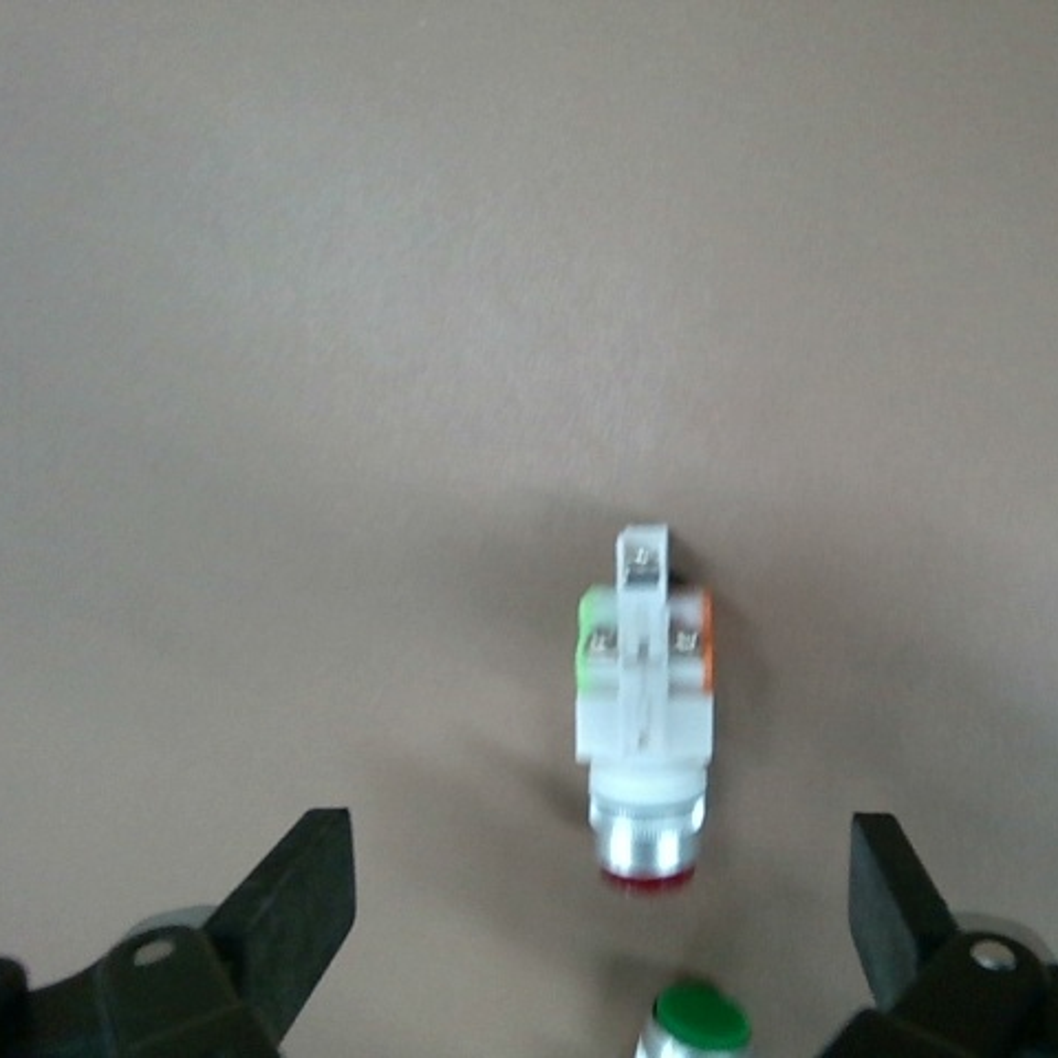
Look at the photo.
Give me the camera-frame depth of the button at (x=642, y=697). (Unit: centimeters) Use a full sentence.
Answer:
The estimated depth of the button at (x=642, y=697) from the camera is 19.1 centimeters.
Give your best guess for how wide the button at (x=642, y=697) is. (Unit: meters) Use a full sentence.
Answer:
The button at (x=642, y=697) measures 0.031 meters across.
